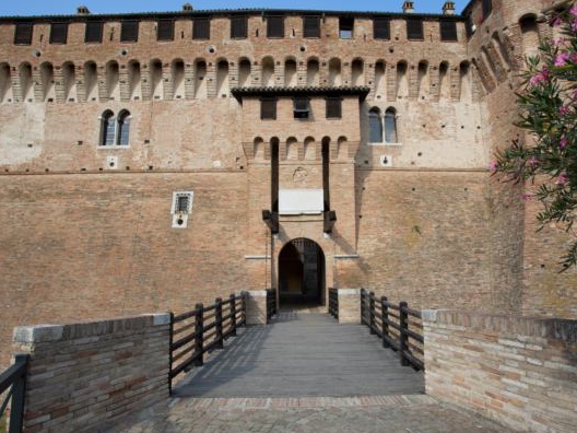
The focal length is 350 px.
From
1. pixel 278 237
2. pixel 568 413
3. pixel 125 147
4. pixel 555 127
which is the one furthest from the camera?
pixel 125 147

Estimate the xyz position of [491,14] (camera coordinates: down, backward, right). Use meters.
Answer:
(-8.70, -15.16, 8.80)

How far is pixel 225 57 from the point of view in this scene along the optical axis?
17.4 metres

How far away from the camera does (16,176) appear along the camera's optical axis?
17.5m

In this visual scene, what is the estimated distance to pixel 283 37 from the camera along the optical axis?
1741 centimetres

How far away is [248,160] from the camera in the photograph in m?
15.4

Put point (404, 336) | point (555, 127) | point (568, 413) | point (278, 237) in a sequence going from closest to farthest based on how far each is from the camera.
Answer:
point (568, 413) < point (555, 127) < point (404, 336) < point (278, 237)

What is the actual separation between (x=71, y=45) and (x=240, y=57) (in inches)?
324

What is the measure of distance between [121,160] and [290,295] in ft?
44.0

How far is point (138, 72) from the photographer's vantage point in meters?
18.0

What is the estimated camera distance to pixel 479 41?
632 inches

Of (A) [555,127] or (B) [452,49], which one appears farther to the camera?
(B) [452,49]

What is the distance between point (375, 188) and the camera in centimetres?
1609

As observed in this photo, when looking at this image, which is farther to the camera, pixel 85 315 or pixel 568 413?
pixel 85 315

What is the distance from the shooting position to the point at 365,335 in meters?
9.18

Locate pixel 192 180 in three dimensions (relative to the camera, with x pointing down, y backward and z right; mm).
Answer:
(-1620, -16707, -4390)

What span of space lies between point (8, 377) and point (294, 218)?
12106 millimetres

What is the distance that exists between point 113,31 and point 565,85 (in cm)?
2021

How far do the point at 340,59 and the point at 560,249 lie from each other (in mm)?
12454

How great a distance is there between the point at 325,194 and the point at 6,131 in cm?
1563

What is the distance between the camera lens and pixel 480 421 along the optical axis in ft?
13.3

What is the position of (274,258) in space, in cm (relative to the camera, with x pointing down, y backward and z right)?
(177, -1463, -54)

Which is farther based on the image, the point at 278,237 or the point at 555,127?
the point at 278,237
